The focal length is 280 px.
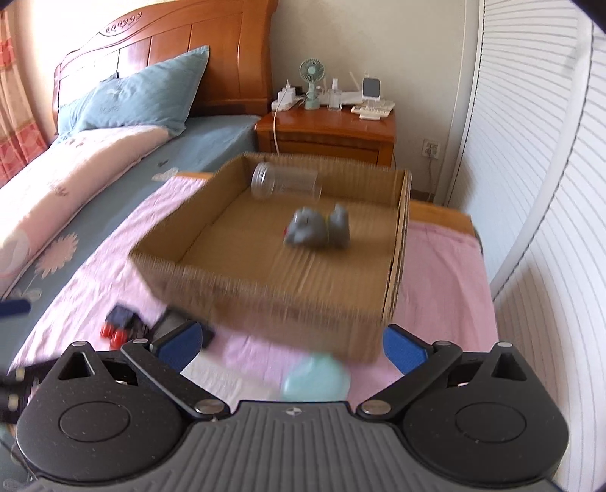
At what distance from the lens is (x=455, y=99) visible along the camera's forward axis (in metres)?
0.92

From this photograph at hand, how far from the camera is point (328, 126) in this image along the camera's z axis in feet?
2.77

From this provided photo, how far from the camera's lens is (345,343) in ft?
0.70

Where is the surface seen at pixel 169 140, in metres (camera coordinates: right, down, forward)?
(-0.457, -0.439, 0.899)

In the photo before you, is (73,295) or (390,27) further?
(390,27)

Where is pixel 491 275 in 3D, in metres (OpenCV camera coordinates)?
(0.562, 0.045, 0.661)

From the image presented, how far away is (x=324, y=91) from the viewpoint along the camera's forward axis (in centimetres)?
97.7

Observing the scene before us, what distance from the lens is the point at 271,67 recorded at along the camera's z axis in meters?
1.04

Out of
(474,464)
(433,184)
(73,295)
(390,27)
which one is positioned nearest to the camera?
(474,464)

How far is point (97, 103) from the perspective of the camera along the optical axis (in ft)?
3.01

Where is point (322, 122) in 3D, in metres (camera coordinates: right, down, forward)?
(0.098, -0.466, 0.873)

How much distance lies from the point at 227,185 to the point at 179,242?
0.397ft

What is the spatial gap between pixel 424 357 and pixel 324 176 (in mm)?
337

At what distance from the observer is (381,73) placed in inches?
37.83

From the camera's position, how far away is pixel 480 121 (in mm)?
799

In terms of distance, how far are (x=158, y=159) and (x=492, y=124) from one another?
1.11 m

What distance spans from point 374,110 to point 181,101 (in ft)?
2.40

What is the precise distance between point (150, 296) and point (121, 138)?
72.8 cm

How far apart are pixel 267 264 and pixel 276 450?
273mm

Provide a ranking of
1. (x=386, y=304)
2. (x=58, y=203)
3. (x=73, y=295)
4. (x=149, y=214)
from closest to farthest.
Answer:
(x=386, y=304), (x=73, y=295), (x=149, y=214), (x=58, y=203)

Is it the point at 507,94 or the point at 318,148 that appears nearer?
the point at 507,94

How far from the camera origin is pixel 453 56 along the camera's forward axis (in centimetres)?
79.3

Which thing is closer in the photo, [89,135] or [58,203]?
[58,203]
